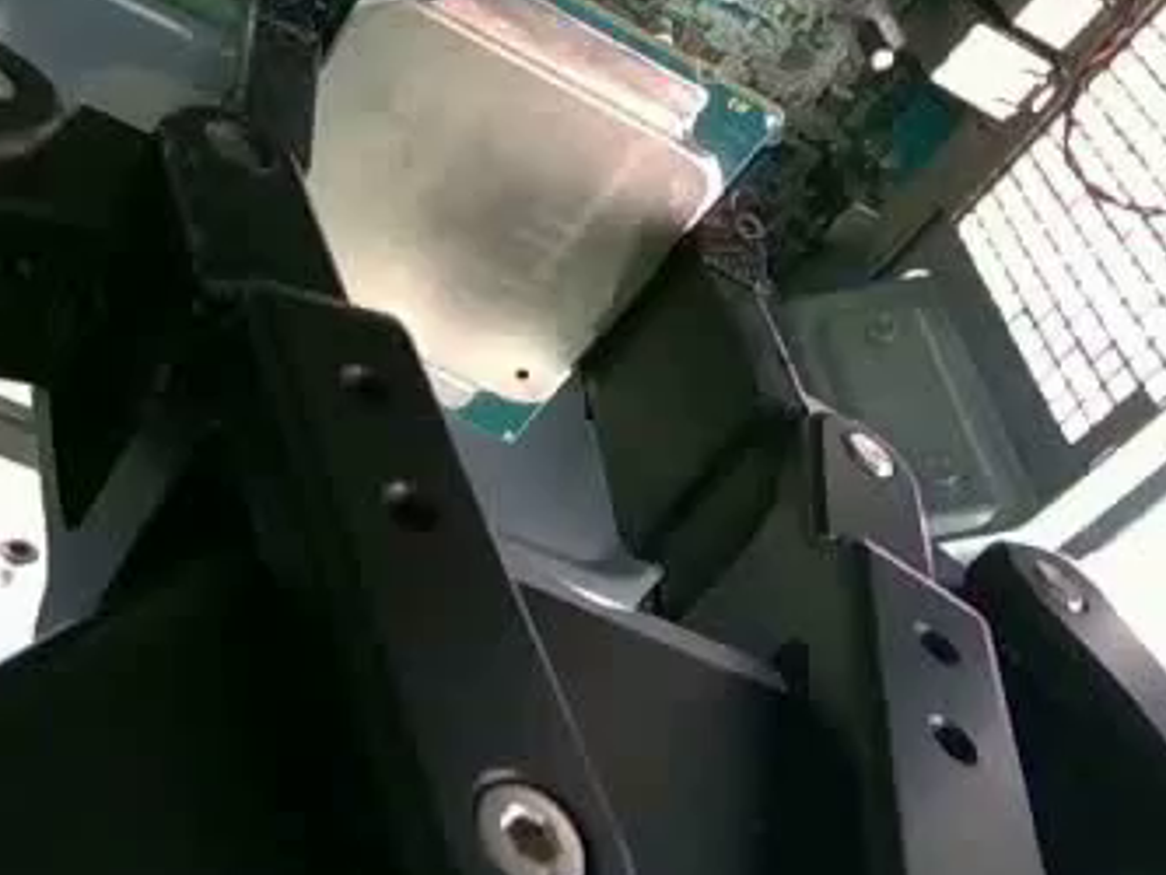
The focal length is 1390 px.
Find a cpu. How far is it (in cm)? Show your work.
Pixel: (502, 166)
Opposite edges: (318, 87), (654, 276)
Apparent size = √((654 - 318)² + (276 - 87)²) = 386 px
Real size ≈ 4.3 cm
Depth = focal length × real size / apparent size = 1390 × 4.3 / 386 = 15.5 cm
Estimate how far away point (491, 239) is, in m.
0.150
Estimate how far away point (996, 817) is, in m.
0.081
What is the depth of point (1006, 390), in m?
0.290
